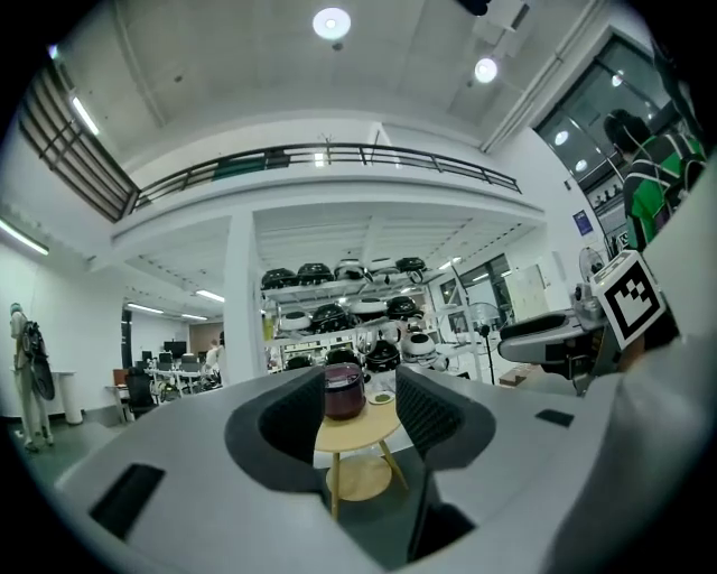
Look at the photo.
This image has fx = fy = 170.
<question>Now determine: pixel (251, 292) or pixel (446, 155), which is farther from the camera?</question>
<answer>Pixel (446, 155).</answer>
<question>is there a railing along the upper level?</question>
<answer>Yes, a dark railing runs along the upper level.</answer>
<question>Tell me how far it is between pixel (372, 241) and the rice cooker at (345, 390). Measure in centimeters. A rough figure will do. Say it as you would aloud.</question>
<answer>Two hundred thirty-six centimetres.</answer>
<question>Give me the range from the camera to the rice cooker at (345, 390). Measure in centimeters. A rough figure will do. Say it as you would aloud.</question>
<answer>Sixty-eight centimetres.</answer>
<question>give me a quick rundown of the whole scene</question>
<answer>Fisheye view of a tall white indoor workspace, with a small wooden table holding a dark red pot-like appliance in front of the gripper. Behind it are shelves packed with black and white rounded items, under an upper level. There are desks on the left and a person in green and black on the right.</answer>
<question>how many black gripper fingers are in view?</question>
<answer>Two fingers</answer>
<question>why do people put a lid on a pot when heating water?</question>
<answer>A lid traps heat and steam, so the water heats up faster.</answer>
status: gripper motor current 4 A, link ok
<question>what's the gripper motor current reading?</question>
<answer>The gripper motor current is 4 A.</answer>
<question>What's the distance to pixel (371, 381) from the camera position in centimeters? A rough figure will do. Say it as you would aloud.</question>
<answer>One hundred twenty-six centimetres.</answer>
